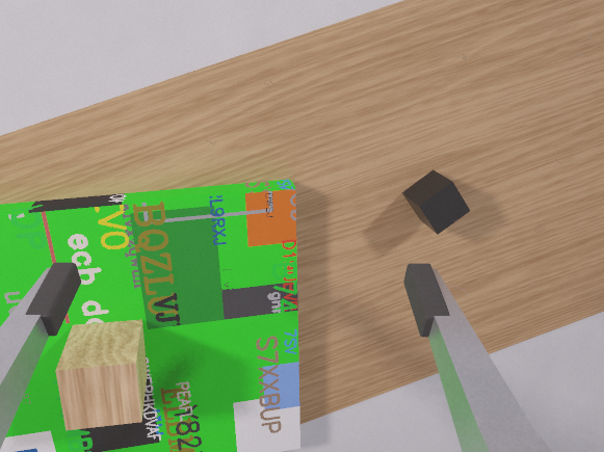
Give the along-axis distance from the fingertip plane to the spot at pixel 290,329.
about 1.8 inches
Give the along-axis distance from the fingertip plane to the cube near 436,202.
about 2.6 inches
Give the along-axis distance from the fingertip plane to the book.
about 1.7 inches
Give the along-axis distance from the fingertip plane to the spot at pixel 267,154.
about 3.0 inches
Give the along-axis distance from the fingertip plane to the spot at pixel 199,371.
about 1.3 inches
